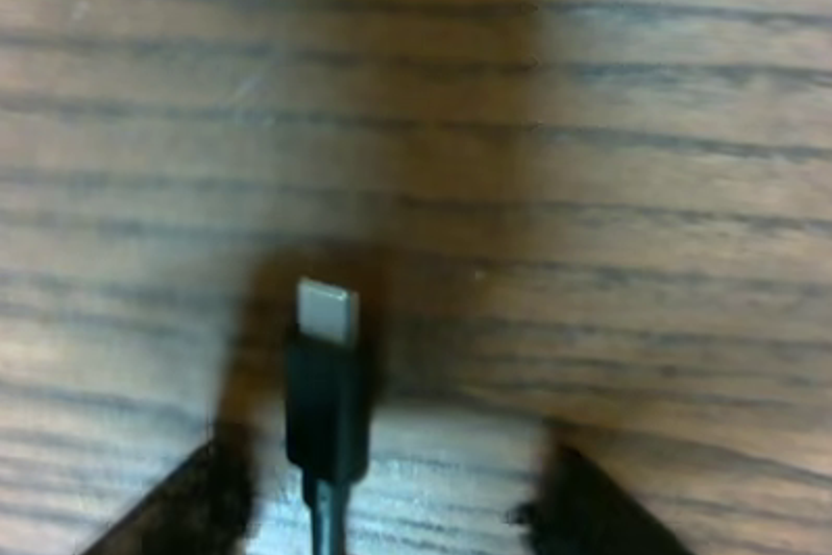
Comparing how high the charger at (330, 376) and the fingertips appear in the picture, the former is higher.
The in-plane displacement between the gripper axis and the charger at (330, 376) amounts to 9 mm to the left and 17 mm up.
